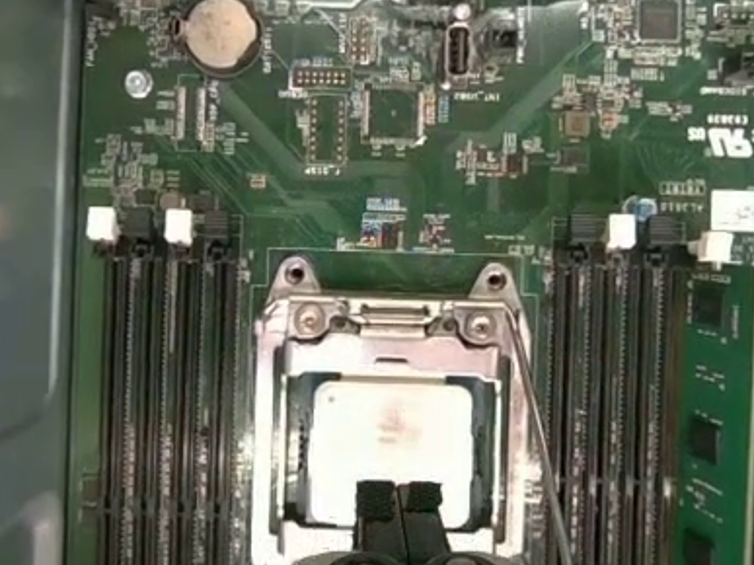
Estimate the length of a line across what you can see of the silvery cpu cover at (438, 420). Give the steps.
Physical span ~ 7.9 cm
Edge pixels: (254, 420), (542, 420)
Span in the image = 542 - 254 = 288 px
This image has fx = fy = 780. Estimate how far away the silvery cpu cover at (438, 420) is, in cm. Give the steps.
Depth = focal length * physical span / span in the image = 780 * 7.9 / 288 = 21.4 cm
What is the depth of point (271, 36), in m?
0.22
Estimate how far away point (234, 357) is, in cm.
21.4
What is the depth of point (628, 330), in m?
0.21
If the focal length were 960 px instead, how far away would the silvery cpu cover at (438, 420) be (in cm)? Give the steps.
Depth = focal length * physical span / span in the image = 960 * 7.9 / 288 = 26.3 cm
